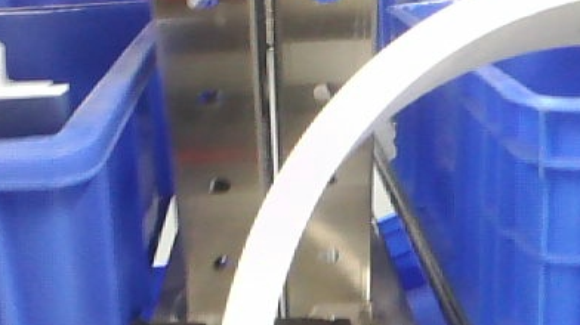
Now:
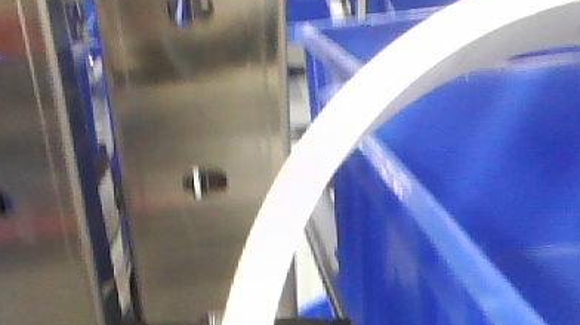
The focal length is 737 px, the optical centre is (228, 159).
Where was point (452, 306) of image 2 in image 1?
[476, 125]
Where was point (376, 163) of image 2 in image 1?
hidden
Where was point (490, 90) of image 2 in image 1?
hidden
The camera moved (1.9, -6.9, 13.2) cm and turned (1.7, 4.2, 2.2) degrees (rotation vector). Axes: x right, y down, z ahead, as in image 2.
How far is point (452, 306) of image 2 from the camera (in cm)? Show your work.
Match in image 1: (476, 125)
Lens distortion: small
Without the rotation = (476, 125) rotated by (-1.7, -4.2, -2.2) degrees = (416, 139)
Disparity in y = 139 - 306 = -167 px
Pixels from centre = 139 - 159 = -20 px
Depth = (focal length * move down - pixels from centre * move ahead) / disparity = (737 * (-6.9) - (-20) * 13.2) / (-167) = (-5085.3 - (-264)) / (-167) = -4821.3 / (-167) = 28.9 cm
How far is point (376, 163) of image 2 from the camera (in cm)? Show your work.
Match in image 1: hidden, so can't triangulate
Depth: about 39.3 cm
